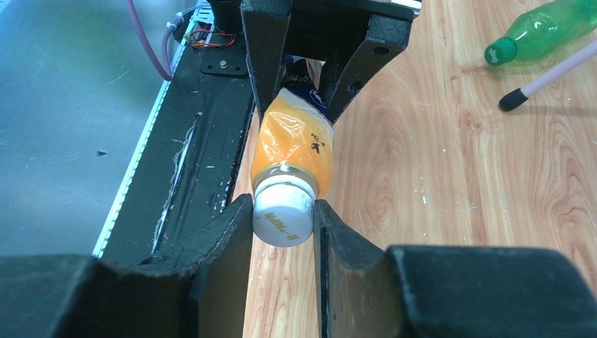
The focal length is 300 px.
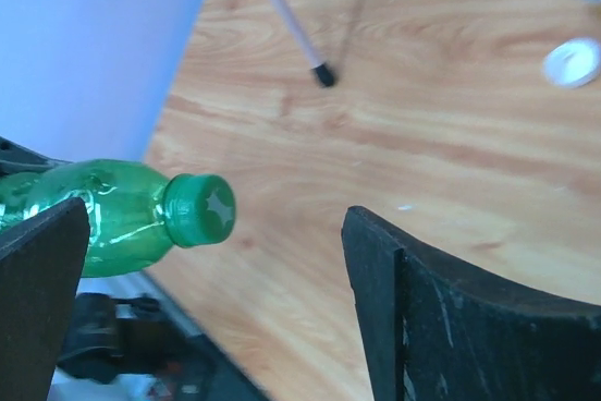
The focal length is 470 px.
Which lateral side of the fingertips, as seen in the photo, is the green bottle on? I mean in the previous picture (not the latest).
right

